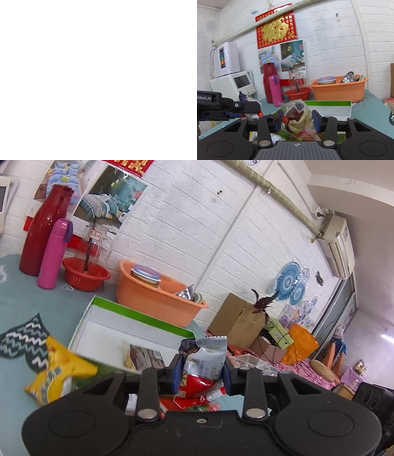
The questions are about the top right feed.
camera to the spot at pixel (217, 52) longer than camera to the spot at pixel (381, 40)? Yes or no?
yes
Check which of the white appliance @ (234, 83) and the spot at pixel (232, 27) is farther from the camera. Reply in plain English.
Given the white appliance @ (234, 83) and the spot at pixel (232, 27), the farther one from the lens is the spot at pixel (232, 27).
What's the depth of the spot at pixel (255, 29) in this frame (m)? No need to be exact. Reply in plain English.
The distance between the lens and the spot at pixel (255, 29) is 0.84m.
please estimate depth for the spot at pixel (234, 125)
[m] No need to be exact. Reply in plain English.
The camera's distance to the spot at pixel (234, 125) comes out to 0.07m.
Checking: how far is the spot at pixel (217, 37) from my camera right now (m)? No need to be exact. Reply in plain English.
Measured from the camera, the spot at pixel (217, 37) is 1.00m away.
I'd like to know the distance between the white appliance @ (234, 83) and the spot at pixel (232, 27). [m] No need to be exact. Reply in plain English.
The 3D distance between the white appliance @ (234, 83) and the spot at pixel (232, 27) comes to 0.65m.
